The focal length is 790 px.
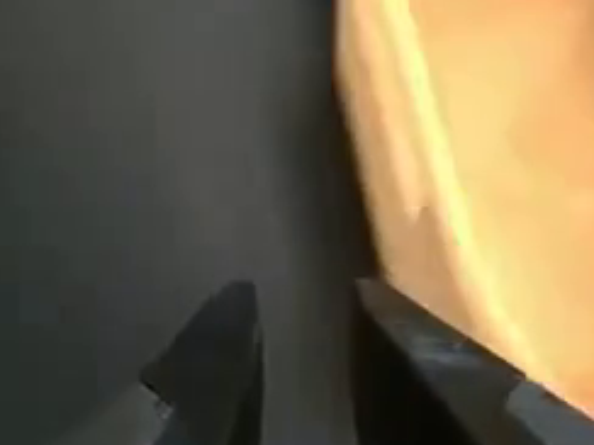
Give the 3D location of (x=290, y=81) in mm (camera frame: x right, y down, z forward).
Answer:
(-3, -48, 268)

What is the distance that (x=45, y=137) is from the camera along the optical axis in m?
0.25

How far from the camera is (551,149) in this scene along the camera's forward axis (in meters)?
0.27

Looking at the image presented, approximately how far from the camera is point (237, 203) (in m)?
0.26

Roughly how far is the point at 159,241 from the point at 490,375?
0.601ft

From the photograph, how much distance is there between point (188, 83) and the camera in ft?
0.86

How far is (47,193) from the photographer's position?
9.81 inches

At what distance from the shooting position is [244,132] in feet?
0.86

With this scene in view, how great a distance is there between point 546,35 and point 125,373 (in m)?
0.18

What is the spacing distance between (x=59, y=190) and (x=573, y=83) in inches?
6.86

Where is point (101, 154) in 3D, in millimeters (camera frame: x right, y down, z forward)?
(-65, -23, 254)

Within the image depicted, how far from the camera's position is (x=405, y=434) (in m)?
0.08

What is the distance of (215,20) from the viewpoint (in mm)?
270

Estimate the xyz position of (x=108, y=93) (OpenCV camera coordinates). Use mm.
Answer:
(-64, -44, 259)

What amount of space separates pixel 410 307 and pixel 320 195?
164 mm

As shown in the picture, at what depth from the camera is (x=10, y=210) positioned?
0.25 m
